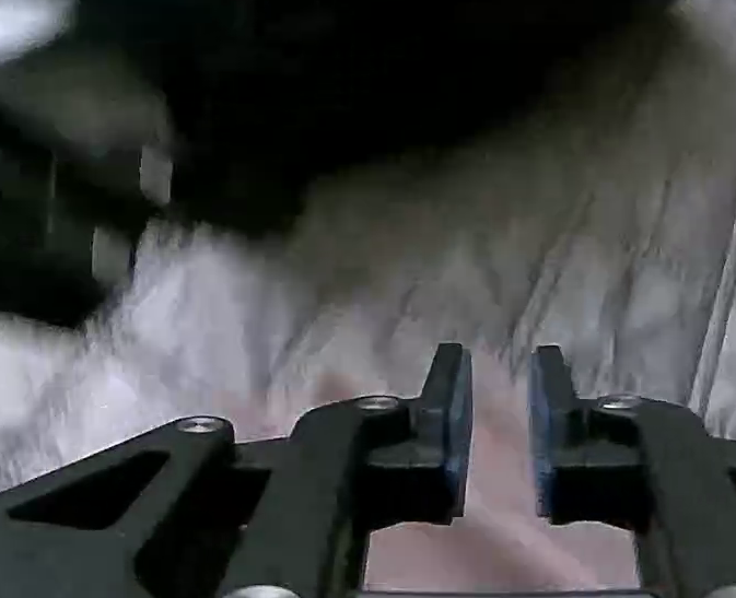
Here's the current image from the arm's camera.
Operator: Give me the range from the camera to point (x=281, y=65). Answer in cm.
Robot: 23.4
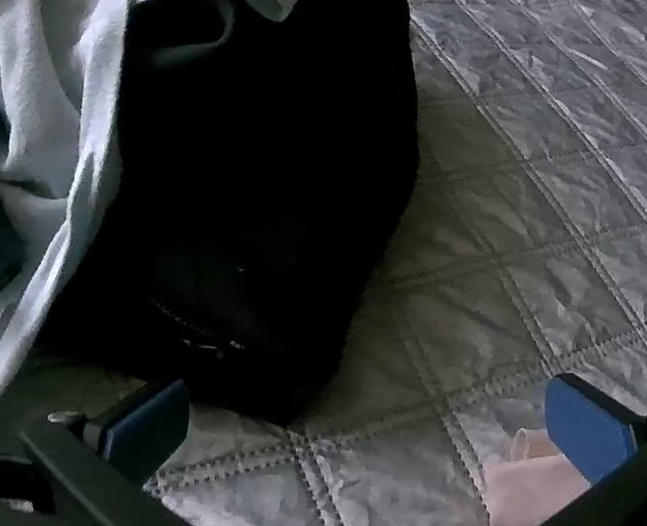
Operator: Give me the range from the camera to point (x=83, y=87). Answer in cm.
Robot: 18.5
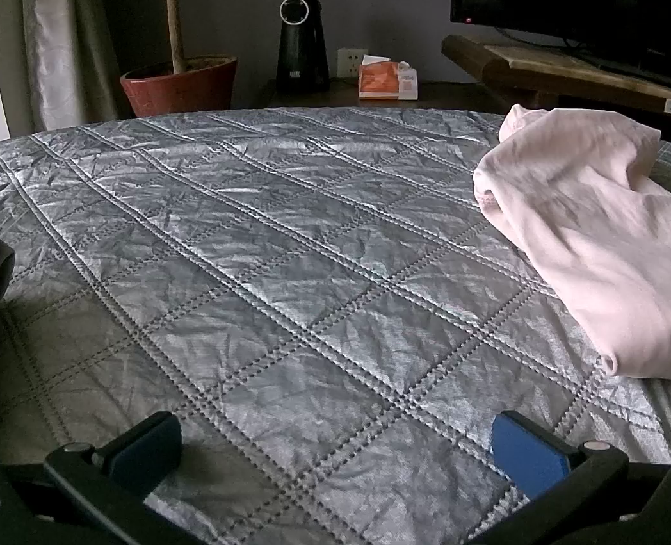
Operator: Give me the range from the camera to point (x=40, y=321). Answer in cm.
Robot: 22.2
